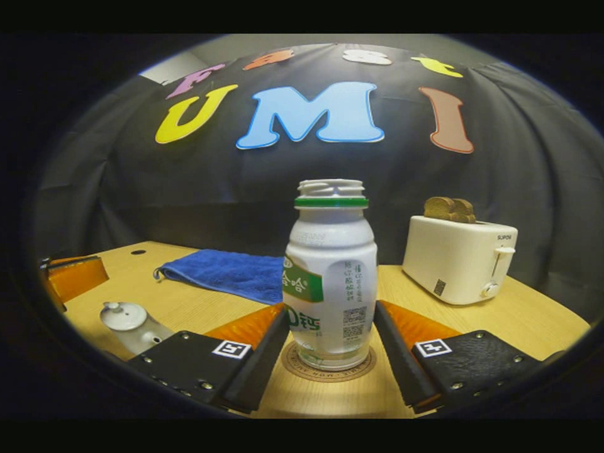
How far is the round coaster located at column 295, row 365 from the bottle located at column 331, row 250? In cm, please. Number only.
Answer:
13.0
To pick up the bottle located at column 331, row 250, how wide is it across? In cm, please. Number only.
Answer:
5.4
What's the camera depth reading for the white toaster? In cm, please. Number only.
Answer:
21.7
What depth would a depth sensor at the camera report for the round coaster? In cm, please. Number only.
Answer:
13.3
